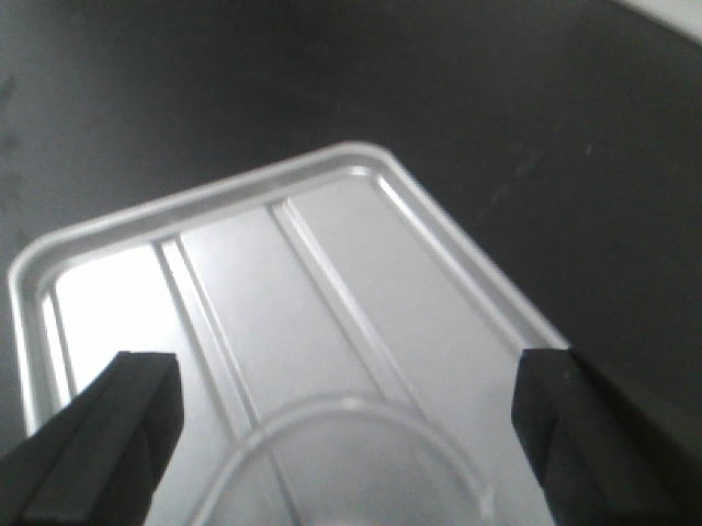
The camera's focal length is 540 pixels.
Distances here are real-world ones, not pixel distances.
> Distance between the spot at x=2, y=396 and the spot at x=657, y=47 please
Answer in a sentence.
I get 14 in.
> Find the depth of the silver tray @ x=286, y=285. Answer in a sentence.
It's roughly 7 in from the lens.
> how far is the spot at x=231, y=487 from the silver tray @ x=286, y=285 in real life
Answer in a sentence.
The distance is about 3 in.
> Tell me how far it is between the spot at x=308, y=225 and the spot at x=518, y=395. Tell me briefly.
Roughly 5 in in a straight line.
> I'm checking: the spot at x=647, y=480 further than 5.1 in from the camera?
Nope.
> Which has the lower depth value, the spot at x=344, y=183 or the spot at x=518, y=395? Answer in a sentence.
The spot at x=518, y=395 is closer to the camera.
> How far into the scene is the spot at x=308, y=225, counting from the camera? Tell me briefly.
Approximately 8 in.
